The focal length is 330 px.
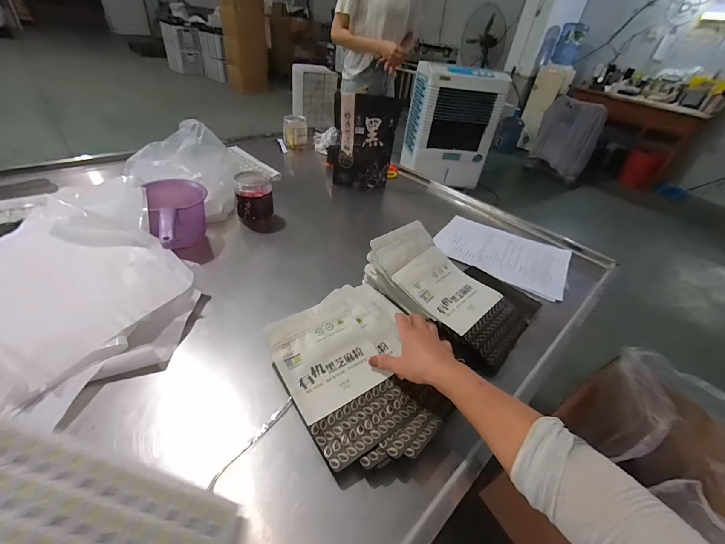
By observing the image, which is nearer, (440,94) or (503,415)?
(503,415)

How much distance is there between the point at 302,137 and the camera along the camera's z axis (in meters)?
1.253

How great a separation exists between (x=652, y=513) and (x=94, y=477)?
1.525ft

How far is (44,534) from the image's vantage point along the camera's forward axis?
0.265 meters

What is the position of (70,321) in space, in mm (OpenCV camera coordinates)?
(-426, 73, 480)

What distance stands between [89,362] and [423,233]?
573 millimetres

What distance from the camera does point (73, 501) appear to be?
28.4 centimetres

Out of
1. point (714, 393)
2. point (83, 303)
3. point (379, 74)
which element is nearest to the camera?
point (83, 303)

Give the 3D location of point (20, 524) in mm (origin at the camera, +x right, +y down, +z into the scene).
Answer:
(-274, 203, 263)

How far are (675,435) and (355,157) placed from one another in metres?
1.150

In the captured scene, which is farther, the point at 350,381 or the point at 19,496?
the point at 350,381

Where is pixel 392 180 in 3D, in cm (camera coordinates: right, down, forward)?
(10.6, -31.8, 114.2)

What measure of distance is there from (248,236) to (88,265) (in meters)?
0.302

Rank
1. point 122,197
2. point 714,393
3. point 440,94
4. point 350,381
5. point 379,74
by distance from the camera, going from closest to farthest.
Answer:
point 350,381 < point 122,197 < point 714,393 < point 379,74 < point 440,94

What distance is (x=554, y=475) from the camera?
0.945 feet

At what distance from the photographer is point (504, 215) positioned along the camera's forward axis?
0.969 metres

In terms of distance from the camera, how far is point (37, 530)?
0.265m

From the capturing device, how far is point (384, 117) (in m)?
0.934

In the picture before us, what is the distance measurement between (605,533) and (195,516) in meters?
0.356

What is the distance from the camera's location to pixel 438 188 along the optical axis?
3.551ft

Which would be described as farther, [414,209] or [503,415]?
[414,209]

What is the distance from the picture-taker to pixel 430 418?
415mm

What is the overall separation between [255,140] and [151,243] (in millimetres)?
911
